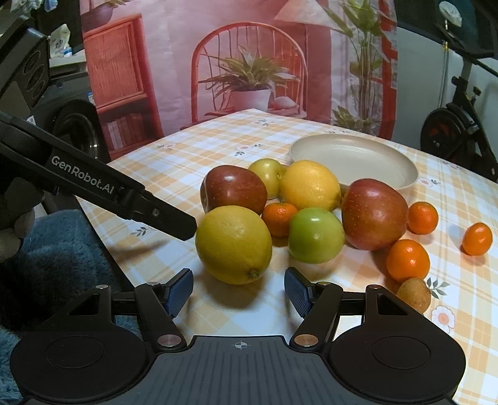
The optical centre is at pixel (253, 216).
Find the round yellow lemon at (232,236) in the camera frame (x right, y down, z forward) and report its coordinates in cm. (-0.3, 1.1, 13.4)
